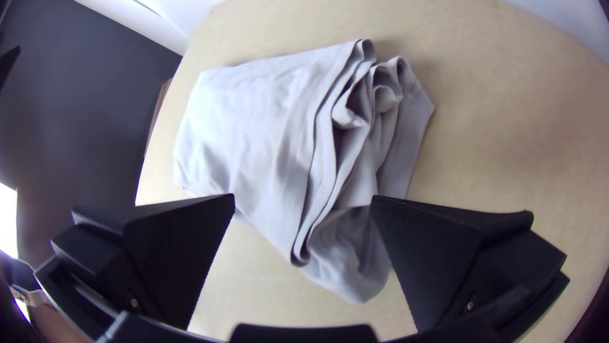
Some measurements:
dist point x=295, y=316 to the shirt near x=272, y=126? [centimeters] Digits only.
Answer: 19.9
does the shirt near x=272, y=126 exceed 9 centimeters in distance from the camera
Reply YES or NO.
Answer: YES.
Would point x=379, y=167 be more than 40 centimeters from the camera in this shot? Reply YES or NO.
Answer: NO.
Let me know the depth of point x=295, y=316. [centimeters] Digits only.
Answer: 18.0
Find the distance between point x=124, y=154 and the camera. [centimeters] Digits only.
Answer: 107.7
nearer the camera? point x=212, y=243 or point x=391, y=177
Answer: point x=212, y=243
